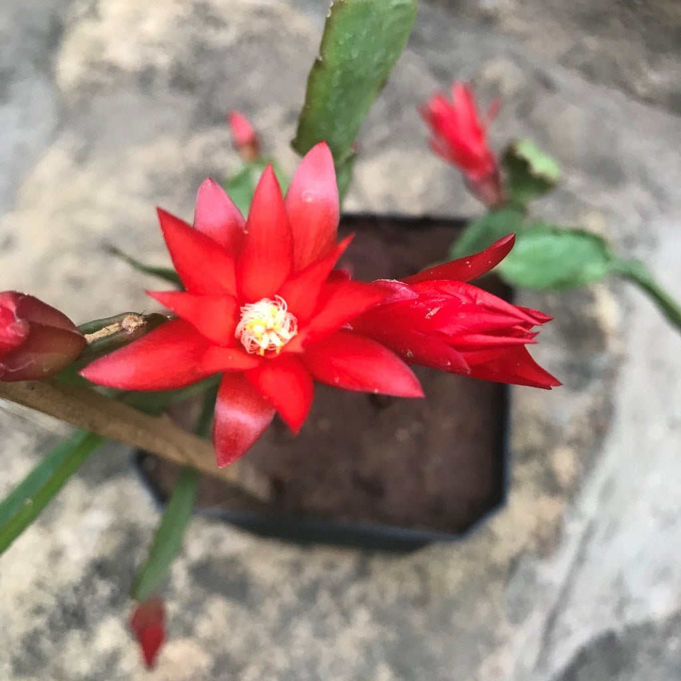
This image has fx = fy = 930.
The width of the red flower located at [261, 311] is 49 mm.
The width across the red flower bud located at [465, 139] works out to 18 mm.
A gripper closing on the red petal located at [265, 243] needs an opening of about 7 mm.
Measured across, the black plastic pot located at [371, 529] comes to 89 mm.
